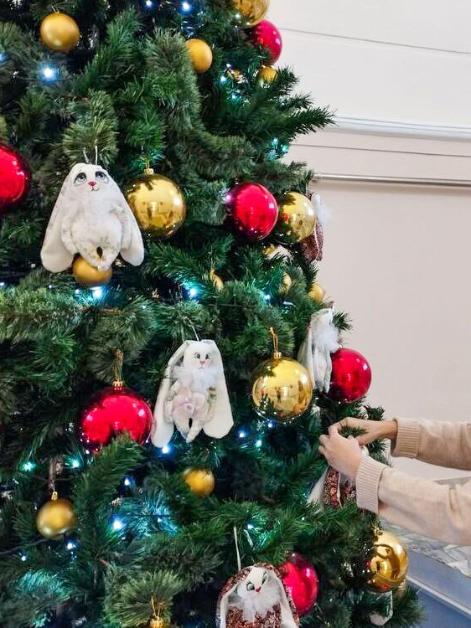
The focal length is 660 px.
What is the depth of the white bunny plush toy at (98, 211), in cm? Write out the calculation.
Edges: (99, 165), (99, 270)
Actual span: about 11.7 cm
Span in pixels = 270 - 165 = 105 px
Depth = focal length * actual span / span in pixels = 660 * 11.7 / 105 = 73.5 cm
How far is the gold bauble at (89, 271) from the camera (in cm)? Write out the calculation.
Edges: (72, 264), (110, 280)
Actual span: about 4.7 cm
Span in pixels = sqrt((110 - 72)^2 + (280 - 264)^2) = 41 px
Depth = focal length * actual span / span in pixels = 660 * 4.7 / 41 = 75.7 cm
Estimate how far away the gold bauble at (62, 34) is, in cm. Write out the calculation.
Edges: (39, 32), (80, 32)
Actual span: about 4.9 cm
Span in pixels = 80 - 39 = 41 px
Depth = focal length * actual span / span in pixels = 660 * 4.9 / 41 = 78.9 cm
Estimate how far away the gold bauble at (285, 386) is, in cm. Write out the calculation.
Edges: (298, 362), (270, 416)
Actual span: about 7.7 cm
Span in pixels = sqrt((298 - 270)^2 + (416 - 362)^2) = 61 px
Depth = focal length * actual span / span in pixels = 660 * 7.7 / 61 = 83.3 cm
